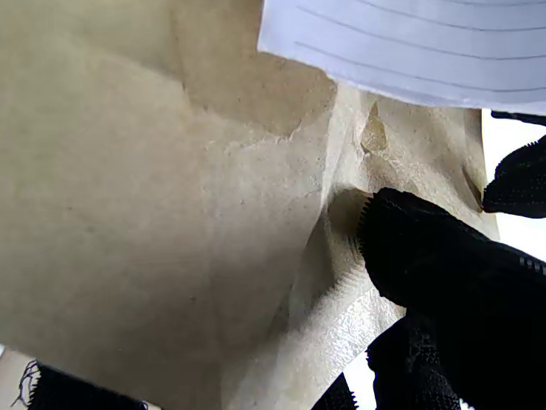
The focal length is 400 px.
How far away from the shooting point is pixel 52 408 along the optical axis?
0.269ft

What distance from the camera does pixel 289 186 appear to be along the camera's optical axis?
0.293ft

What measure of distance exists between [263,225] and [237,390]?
3.3cm

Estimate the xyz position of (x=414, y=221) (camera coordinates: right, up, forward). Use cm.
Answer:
(3.0, -0.3, 8.2)

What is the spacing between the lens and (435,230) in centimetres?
7.6

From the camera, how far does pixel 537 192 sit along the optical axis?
120 mm

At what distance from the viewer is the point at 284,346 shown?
8.3 centimetres

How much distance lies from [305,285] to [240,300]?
0.01 meters

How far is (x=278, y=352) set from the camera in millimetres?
82

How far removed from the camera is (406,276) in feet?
0.25

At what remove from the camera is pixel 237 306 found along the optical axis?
0.08 metres

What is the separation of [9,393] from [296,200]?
1.497 ft

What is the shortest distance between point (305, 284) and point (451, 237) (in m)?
0.03

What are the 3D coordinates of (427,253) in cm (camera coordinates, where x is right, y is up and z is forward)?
(2.9, -0.9, 7.2)

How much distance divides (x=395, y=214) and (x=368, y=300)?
2.6 centimetres

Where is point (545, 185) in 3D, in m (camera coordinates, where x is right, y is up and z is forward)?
(0.085, 0.006, 0.119)

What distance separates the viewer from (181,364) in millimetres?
76
